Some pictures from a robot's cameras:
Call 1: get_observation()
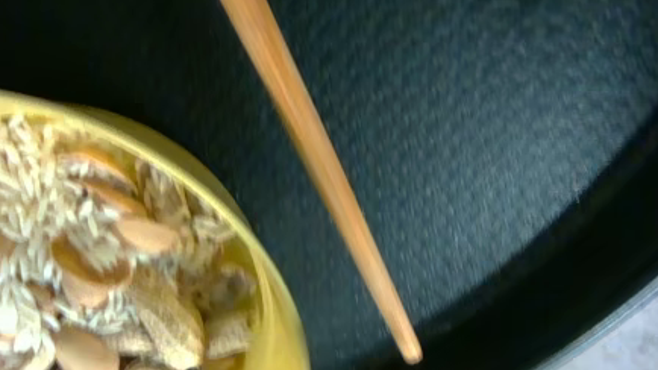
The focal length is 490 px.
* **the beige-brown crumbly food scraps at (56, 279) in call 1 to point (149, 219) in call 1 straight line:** 1 inch
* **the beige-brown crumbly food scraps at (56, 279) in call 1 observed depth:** 4 inches
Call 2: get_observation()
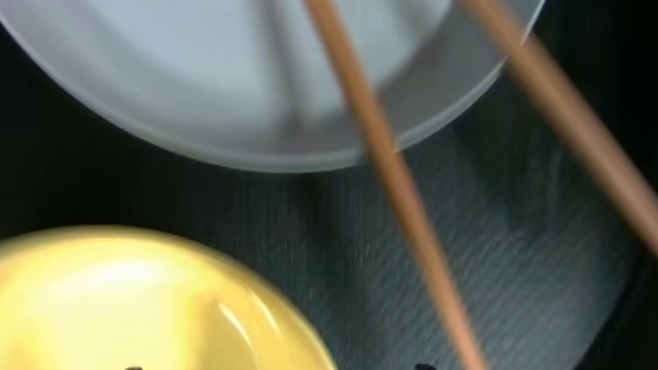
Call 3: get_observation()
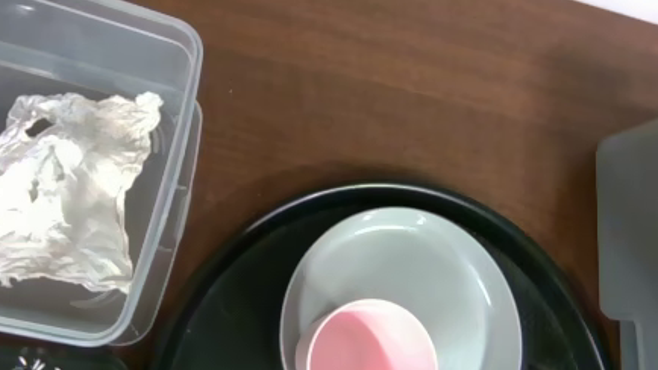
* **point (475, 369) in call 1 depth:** 6 inches
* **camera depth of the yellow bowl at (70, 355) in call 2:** 6 inches
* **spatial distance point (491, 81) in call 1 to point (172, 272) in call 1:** 4 inches
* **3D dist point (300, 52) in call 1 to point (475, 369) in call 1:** 4 inches
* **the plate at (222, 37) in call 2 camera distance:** 6 inches
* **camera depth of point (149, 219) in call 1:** 4 inches
